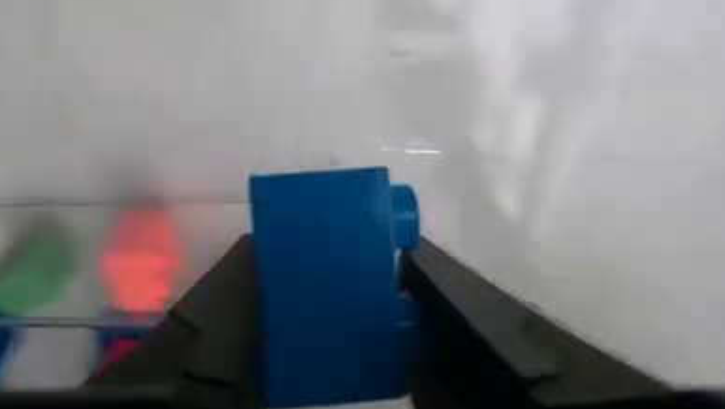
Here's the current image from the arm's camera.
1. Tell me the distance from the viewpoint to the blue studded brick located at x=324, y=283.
8.1 centimeters.
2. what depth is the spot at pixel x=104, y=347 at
32.1 centimeters.
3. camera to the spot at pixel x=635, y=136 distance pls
26.8 centimeters.
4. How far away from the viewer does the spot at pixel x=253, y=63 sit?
24.1 centimeters.
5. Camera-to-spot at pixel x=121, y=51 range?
23.4 centimeters.
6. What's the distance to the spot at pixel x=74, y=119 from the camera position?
25.1 centimeters.
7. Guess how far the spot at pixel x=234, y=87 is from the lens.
24.6 centimeters.
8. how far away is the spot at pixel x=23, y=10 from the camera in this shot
22.1 centimeters.
